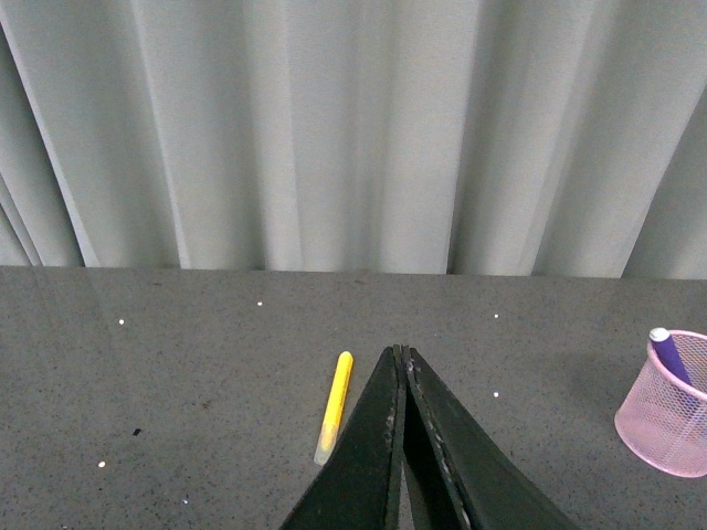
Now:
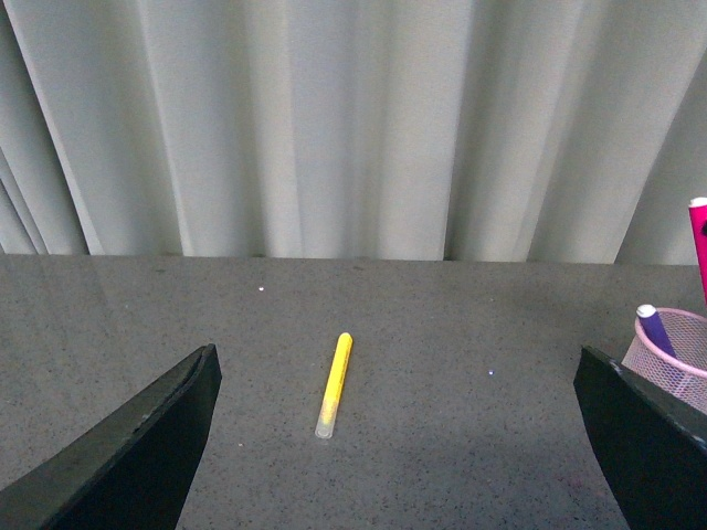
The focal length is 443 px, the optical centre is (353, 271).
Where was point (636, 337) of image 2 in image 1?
[649, 361]
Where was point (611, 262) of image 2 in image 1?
[618, 276]
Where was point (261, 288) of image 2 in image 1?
[259, 303]
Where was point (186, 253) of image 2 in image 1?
[183, 265]
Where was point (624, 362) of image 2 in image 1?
[635, 387]
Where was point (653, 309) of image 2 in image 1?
[666, 333]
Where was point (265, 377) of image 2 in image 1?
[263, 398]
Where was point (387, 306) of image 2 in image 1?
[389, 322]
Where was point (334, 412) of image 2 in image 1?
[333, 437]
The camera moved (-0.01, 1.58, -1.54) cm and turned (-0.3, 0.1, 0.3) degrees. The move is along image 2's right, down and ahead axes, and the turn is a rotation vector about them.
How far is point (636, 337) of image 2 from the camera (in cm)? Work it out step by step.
In image 1: (649, 361)
Lens distortion: small
Without the rotation = (649, 361) rotated by (0.3, -0.1, -0.3) degrees = (648, 357)
Disparity in y = 357 - 337 = 20 px
Pixels from centre = 357 - 271 = 86 px
Depth = (focal length * move down - pixels from centre * move ahead) / disparity = (443 * 1.58 - 86 * (-1.54)) / 20 = (699.94 - (-132.44)) / 20 = 832.38 / 20 = 41.6 cm
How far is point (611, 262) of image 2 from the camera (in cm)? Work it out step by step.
In image 1: (618, 276)
Lens distortion: small
Without the rotation = (618, 276) rotated by (0.3, -0.1, -0.3) degrees = (617, 272)
Disparity in y = 272 - 262 = 10 px
Pixels from centre = 272 - 271 = 1 px
Depth = (focal length * move down - pixels from centre * move ahead) / disparity = (443 * 1.58 - 1 * (-1.54)) / 10 = (699.94 - (-1.54)) / 10 = 701.48 / 10 = 70.1 cm
